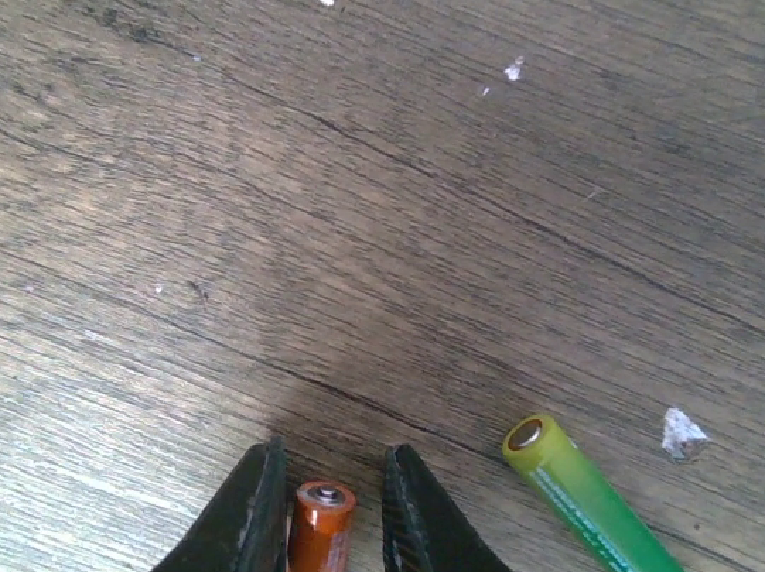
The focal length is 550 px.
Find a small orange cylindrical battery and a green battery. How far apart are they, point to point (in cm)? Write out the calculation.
Small orange cylindrical battery: at (325, 504), depth ≈ 9.0 cm
Green battery: at (539, 448), depth ≈ 8.8 cm
Difference across the image ≈ 3.6 cm
Depth difference = 9.0 − 8.8 = 0.2 cm
Total distance = √(difference across the image² + depth difference²) = √(3.6² + 0.2²) = 3.6 cm
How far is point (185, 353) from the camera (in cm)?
9.6
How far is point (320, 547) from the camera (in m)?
0.090
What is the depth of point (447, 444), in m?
0.097
